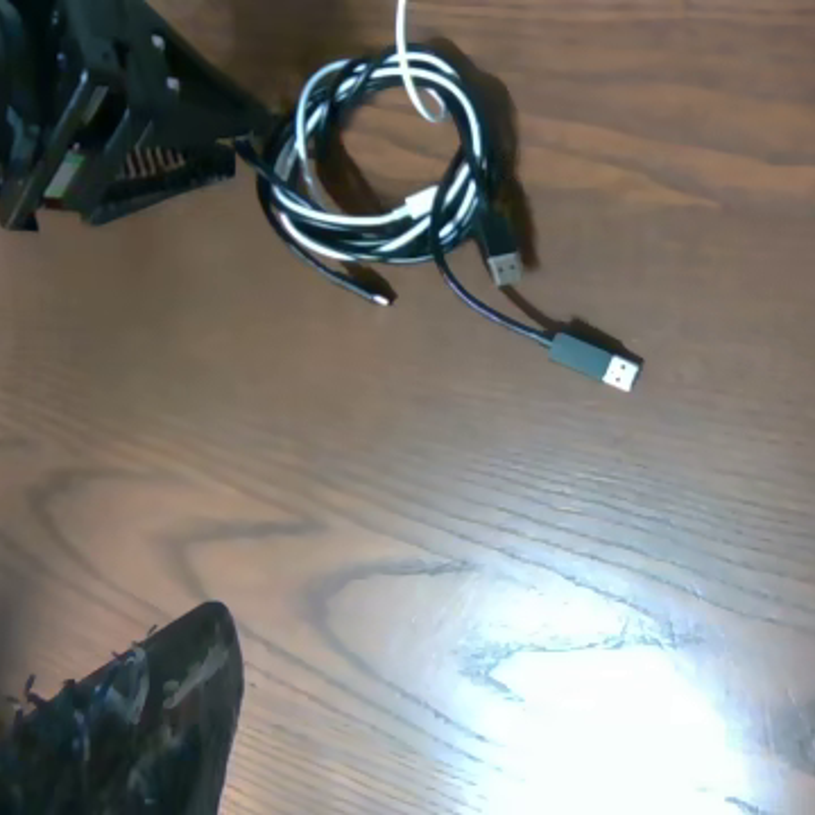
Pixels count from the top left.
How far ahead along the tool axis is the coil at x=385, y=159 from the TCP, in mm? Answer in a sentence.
The forward distance from the fingertips along the tool axis to the coil at x=385, y=159 is 311 millimeters.
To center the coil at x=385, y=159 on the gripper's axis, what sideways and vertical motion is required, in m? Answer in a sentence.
The sideways and vertical offset from the gripper's axis to the coil at x=385, y=159 is 0.068 meters left and 0.030 meters up.
